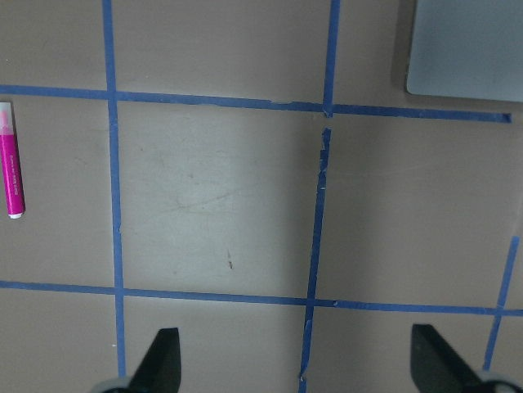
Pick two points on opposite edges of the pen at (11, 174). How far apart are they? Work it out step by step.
Actual size: about 13.6 cm
Edge pixels: (2, 101), (17, 218)
Size in pixels = sqrt((17 - 2)^2 + (218 - 101)^2) = 118 px
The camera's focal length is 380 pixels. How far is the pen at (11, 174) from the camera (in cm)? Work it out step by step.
Depth = focal length * actual size / size in pixels = 380 * 13.6 / 118 = 43.8 cm
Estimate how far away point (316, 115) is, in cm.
42.5
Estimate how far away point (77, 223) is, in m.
0.464
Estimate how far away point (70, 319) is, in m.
0.503
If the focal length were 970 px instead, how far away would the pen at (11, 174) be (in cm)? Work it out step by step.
Depth = focal length * actual size / size in pixels = 970 * 13.6 / 118 = 111.8 cm
